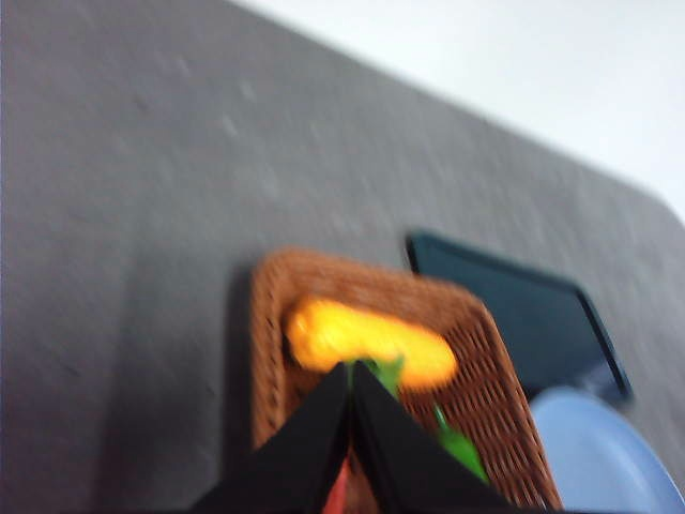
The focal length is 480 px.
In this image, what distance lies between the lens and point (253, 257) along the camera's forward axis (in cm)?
38.0

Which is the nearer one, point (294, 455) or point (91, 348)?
point (294, 455)

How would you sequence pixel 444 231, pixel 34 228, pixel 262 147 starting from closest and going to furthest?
pixel 34 228 < pixel 262 147 < pixel 444 231

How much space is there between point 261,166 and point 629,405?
1.503 ft

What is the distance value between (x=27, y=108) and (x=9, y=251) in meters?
0.130

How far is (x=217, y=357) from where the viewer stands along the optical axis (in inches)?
12.32

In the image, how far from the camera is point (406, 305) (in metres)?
0.366

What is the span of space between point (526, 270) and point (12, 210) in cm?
49.7

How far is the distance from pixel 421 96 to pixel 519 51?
0.169 meters

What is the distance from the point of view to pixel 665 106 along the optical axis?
0.898 metres

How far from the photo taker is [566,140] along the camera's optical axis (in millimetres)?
932

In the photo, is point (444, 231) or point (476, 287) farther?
point (444, 231)

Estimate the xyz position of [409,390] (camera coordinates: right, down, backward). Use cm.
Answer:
(3.9, 9.9, -36.0)

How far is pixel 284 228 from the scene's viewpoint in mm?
416

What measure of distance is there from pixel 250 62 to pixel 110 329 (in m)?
0.376

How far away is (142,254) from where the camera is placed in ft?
1.088

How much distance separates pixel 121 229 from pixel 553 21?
0.687 m

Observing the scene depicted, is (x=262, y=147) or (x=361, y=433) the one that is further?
(x=262, y=147)

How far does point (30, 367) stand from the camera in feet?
0.837

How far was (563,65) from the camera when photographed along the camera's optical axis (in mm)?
794

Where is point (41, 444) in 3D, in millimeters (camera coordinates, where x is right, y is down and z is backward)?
(-153, 92, -237)

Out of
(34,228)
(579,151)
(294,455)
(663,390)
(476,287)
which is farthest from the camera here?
(579,151)

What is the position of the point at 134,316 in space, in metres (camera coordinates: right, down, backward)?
(-0.137, 0.037, -0.302)
